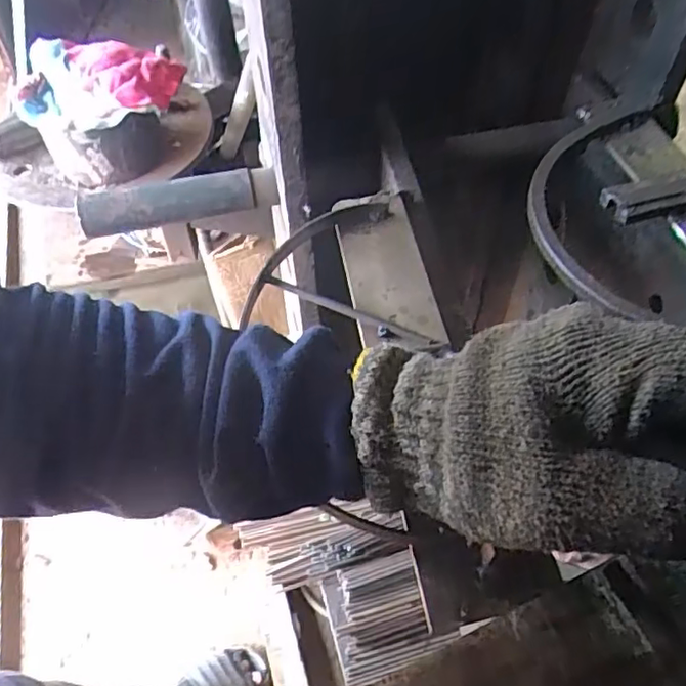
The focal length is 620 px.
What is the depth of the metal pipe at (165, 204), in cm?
49.8
